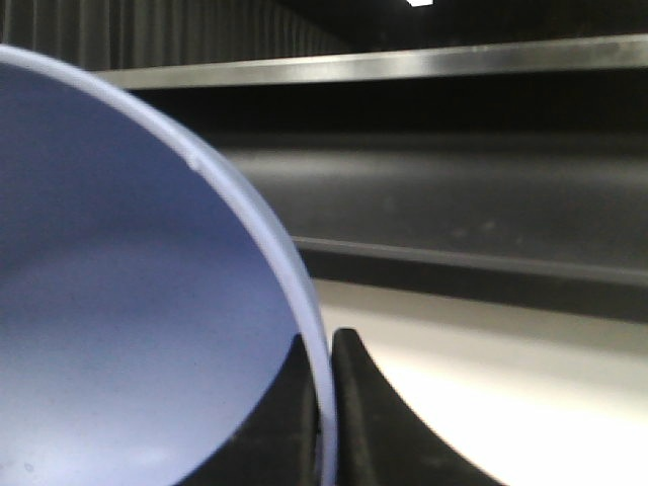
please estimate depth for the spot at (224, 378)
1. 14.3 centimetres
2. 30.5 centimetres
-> 1. 14.3 centimetres
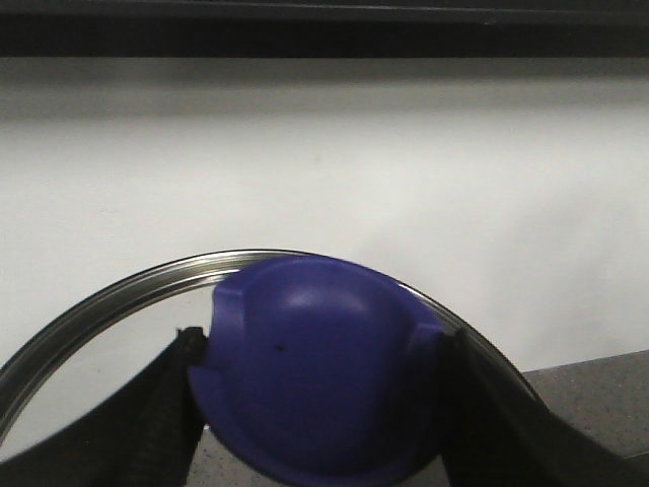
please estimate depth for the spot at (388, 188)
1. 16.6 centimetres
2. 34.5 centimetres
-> 2. 34.5 centimetres
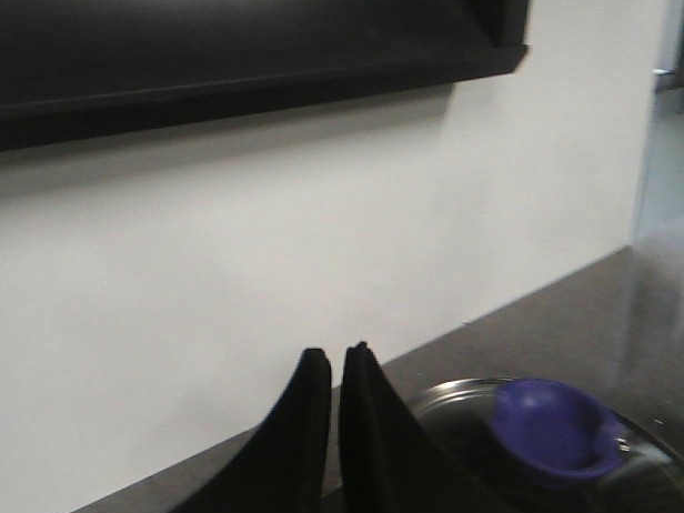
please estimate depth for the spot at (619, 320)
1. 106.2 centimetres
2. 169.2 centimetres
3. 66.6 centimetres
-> 3. 66.6 centimetres
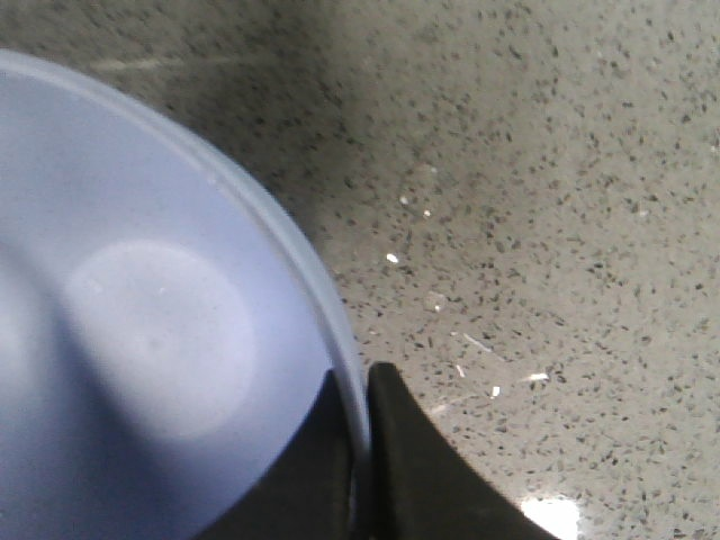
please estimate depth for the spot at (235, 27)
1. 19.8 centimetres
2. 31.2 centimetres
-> 1. 19.8 centimetres
